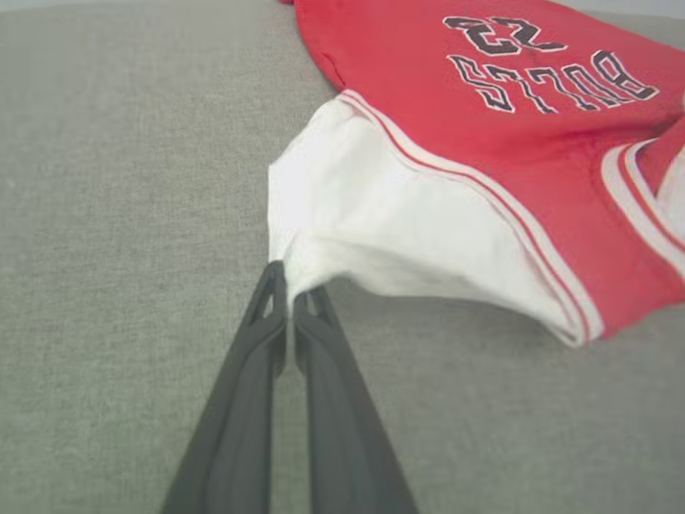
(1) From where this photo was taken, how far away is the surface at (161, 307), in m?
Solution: about 0.146 m
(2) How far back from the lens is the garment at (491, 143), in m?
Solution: about 0.216 m
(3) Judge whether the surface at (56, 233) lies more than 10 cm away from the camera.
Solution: yes
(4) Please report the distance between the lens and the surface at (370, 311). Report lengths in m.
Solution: about 0.162 m
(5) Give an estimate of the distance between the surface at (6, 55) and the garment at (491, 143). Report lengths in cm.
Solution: about 35.6 cm
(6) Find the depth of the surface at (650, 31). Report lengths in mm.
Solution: about 375 mm
